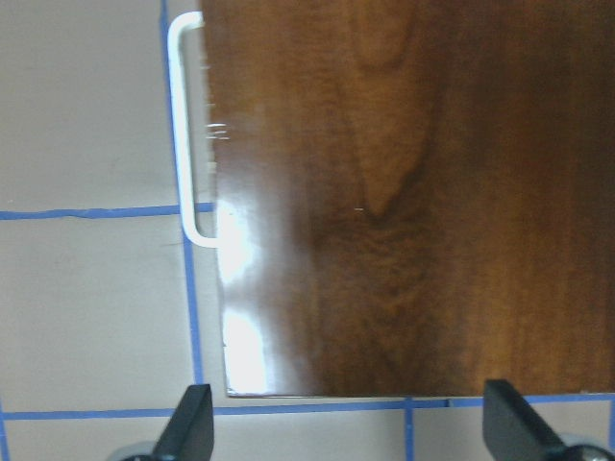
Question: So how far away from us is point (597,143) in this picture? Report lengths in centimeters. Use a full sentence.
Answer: Seen from the camera, point (597,143) lies at a depth of 26.9 cm.

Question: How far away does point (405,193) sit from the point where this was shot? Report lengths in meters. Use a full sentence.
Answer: The range from the camera to point (405,193) is 0.273 m.

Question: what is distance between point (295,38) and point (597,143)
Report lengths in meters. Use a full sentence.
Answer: The direct distance between point (295,38) and point (597,143) works out to 0.192 m.

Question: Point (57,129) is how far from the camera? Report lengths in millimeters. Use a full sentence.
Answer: The range from the camera to point (57,129) is 474 mm.

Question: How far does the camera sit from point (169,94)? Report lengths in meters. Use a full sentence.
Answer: Point (169,94) lies at roughly 0.469 m from the camera.

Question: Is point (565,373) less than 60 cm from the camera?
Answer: Yes

